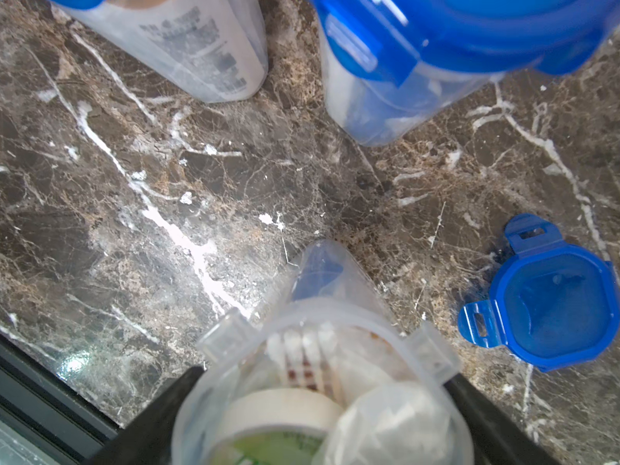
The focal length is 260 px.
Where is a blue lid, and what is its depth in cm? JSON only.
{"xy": [551, 310], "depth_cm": 19.1}
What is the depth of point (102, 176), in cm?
20.2
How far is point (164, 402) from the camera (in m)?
0.073
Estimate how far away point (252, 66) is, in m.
0.163
